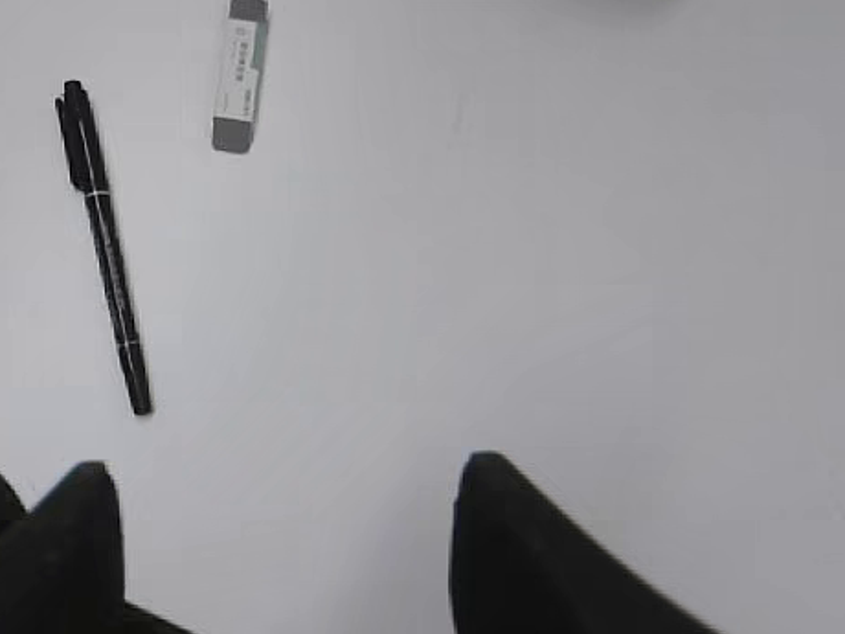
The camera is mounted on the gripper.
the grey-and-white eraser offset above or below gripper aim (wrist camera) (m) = up by 0.028
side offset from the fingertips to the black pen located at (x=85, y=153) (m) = left by 0.078
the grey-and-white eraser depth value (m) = 0.370
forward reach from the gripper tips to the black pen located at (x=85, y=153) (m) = 0.260
